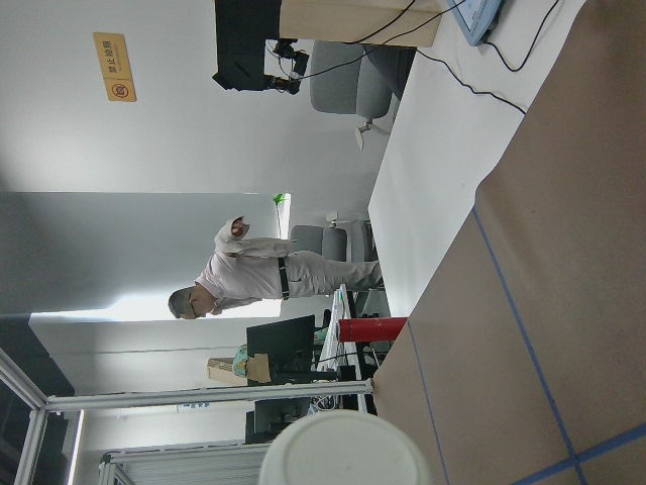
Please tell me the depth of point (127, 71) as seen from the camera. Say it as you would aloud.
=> Eight feet.
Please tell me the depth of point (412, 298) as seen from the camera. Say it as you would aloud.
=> Four feet.
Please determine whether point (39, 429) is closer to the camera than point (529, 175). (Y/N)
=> N.
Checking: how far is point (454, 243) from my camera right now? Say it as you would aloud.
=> Three feet.
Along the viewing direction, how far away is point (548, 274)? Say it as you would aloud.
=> Two feet.
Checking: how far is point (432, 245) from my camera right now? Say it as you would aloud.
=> Four feet.
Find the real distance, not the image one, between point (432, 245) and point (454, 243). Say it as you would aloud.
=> One foot.
